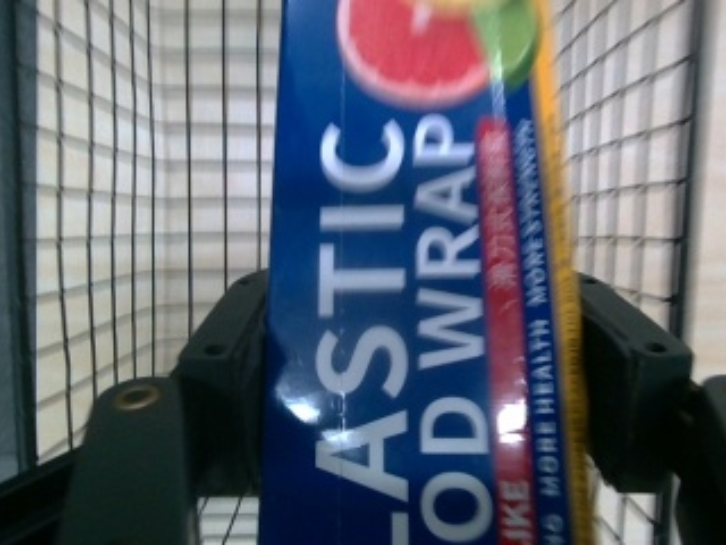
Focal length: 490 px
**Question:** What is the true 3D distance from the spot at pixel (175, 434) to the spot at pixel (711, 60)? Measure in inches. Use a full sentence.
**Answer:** The distance of the spot at pixel (175, 434) from the spot at pixel (711, 60) is about 8.6 in.

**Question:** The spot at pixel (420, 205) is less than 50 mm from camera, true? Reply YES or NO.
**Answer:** NO.

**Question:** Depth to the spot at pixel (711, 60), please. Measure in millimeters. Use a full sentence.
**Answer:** In this image, the depth of the spot at pixel (711, 60) is roughly 181 mm.

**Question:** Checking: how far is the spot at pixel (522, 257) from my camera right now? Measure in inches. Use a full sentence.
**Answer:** The z-distance from the camera to the spot at pixel (522, 257) is 3.0 in.

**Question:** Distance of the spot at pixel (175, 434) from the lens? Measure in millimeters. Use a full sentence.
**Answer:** The range from the camera to the spot at pixel (175, 434) is 60 mm.

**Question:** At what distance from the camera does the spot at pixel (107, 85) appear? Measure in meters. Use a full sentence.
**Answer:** The distance from the camera to the spot at pixel (107, 85) is 0.175 m.

